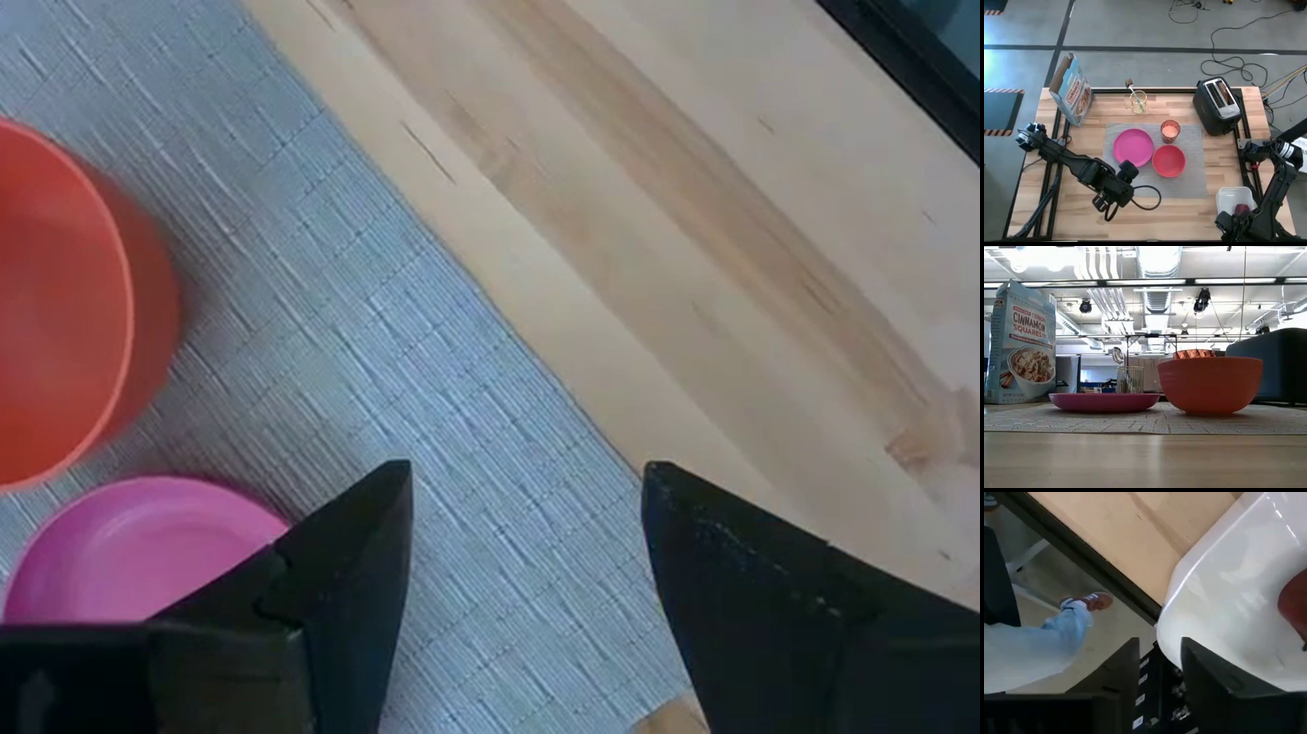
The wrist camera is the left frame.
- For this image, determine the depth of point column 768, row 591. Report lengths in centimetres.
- Roughly 7.0 centimetres.
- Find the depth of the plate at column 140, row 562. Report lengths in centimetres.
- Roughly 32.9 centimetres.
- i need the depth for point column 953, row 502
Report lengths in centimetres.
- Roughly 27.3 centimetres.
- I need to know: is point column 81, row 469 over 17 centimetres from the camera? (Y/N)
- Y.
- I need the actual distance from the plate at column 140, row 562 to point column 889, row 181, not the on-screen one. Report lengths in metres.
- Roughly 0.384 metres.
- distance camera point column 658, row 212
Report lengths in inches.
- Roughly 11.1 inches.
